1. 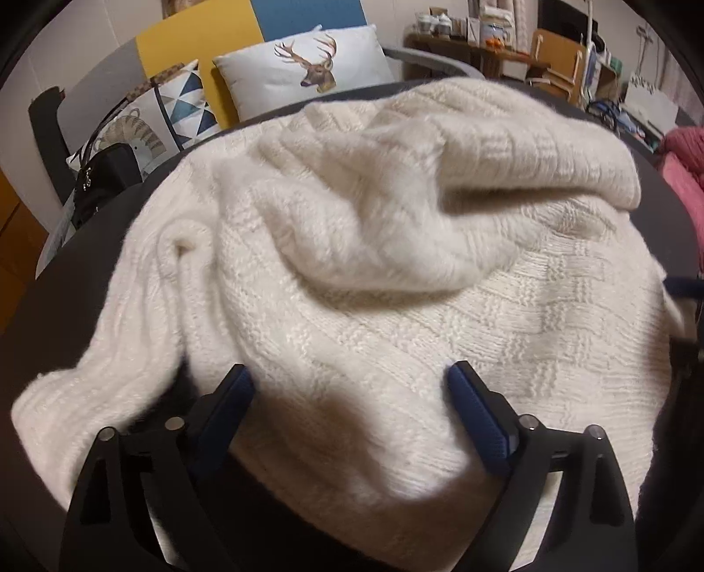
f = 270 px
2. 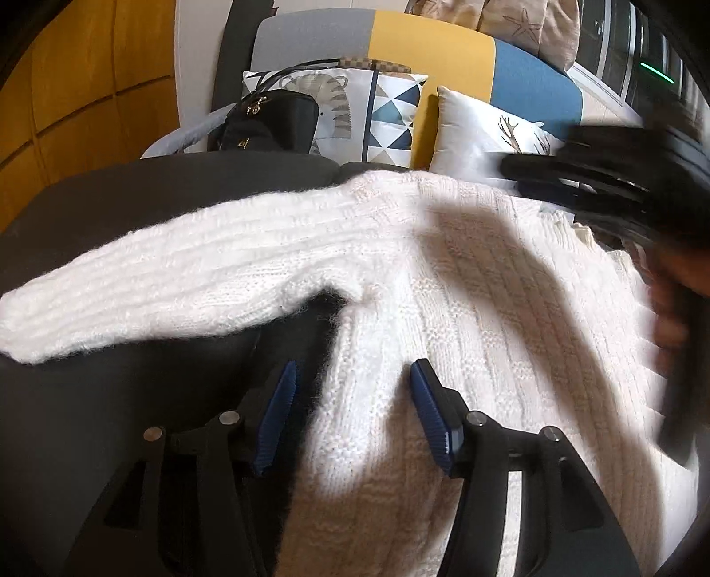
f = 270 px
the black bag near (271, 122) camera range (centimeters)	51.8
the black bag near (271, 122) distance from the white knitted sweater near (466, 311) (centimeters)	60.4
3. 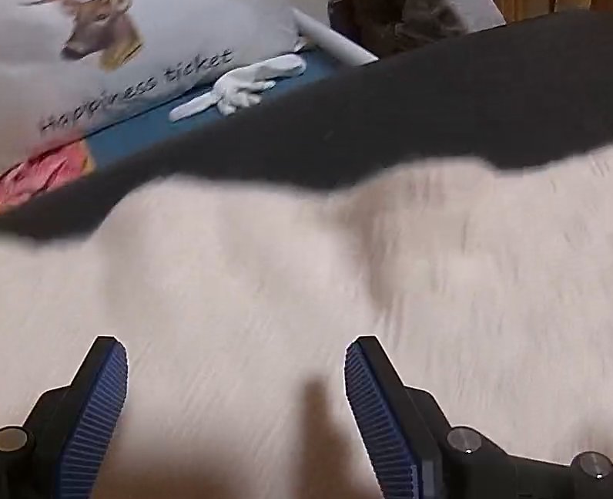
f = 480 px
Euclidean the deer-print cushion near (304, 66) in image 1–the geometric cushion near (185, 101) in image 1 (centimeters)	34.2
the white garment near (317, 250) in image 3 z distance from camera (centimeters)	18.2
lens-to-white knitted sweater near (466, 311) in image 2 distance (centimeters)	15.1
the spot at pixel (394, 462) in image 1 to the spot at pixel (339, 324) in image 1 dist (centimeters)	6.3
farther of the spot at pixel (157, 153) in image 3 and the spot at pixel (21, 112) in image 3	spot at pixel (21, 112) in image 3
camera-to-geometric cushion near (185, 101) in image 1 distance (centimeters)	49.3
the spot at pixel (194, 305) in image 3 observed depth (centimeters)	16.7
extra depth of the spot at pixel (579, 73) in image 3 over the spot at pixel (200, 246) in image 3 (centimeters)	8.0
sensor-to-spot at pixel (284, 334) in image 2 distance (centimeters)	14.3
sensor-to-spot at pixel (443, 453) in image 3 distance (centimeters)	7.9
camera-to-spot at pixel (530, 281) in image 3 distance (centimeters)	16.2
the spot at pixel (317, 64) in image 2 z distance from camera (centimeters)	54.8
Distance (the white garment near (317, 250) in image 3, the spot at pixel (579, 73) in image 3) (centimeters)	22.7
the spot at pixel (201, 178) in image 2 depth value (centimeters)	25.9
